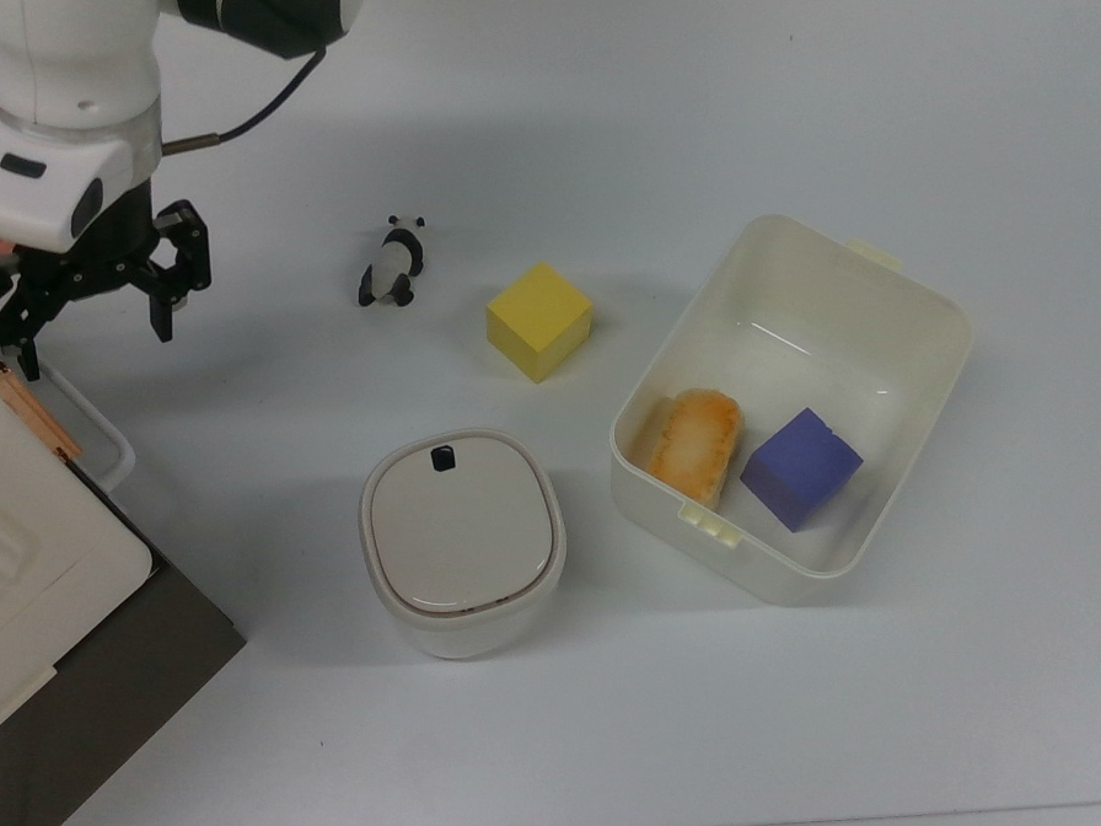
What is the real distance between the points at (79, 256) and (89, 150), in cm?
8.6
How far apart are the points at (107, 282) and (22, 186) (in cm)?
14.4
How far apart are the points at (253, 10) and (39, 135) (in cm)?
12.6
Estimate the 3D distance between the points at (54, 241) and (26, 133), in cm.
5.8
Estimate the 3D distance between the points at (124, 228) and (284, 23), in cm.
15.1
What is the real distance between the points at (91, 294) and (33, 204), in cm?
14.8
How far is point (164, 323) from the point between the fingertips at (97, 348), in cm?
4.6
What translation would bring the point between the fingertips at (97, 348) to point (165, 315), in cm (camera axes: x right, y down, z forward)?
4.6, -2.2, -0.1
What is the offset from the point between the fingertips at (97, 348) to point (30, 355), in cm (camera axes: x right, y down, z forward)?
-2.4, 0.6, -4.6
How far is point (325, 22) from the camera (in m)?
0.588
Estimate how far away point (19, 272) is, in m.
0.642
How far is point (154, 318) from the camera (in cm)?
75.6
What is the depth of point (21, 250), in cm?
64.0
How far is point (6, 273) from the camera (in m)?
0.640
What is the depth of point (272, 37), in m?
0.588
